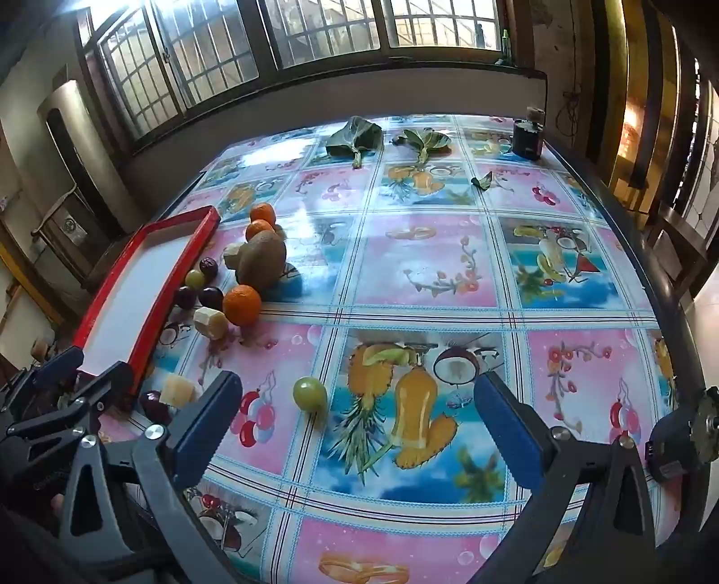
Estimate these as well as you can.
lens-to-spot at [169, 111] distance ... 123.1 cm.
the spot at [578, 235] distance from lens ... 23.1 cm.
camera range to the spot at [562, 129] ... 89.8 cm.
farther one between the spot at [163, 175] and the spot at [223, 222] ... The spot at [163, 175].
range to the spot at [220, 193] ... 45.6 cm.
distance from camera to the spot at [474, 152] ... 38.1 cm.
